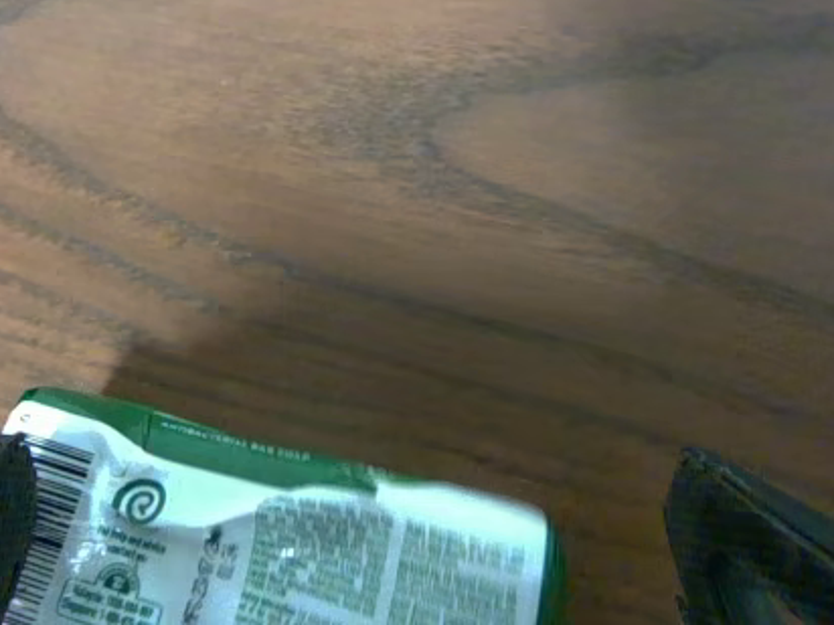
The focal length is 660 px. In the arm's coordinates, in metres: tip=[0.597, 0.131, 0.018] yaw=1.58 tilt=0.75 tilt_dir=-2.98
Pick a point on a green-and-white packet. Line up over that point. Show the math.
Green-and-white packet: pixel (207, 526)
Spot straight below the gripper: (340, 498)
Error right in the image ~ -0.018 m
Error up in the image ~ -0.004 m
Image right, in the arm's axes = (cos(yaw), sin(yaw)) = (cos(1.58), sin(1.58)) = (-0.009, 1.000)
Image up, in the arm's axes = (-sin(yaw), cos(yaw)) = (-1.000, -0.009)
Move = error right * image right + error up * image up = -0.018 * (-0.009, 1.000) + (-0.004) * (-1.000, -0.009) = (0.004, -0.018) m
Target = tip + move = (0.597, 0.131) + (0.004, -0.018) = (0.601, 0.113) m
Length of the move = sqrt(0.004**2 + (-0.018)**2) = 0.018 m
Lined up before moving (within 0.02 m)? 0.018 < 0.02, so yes
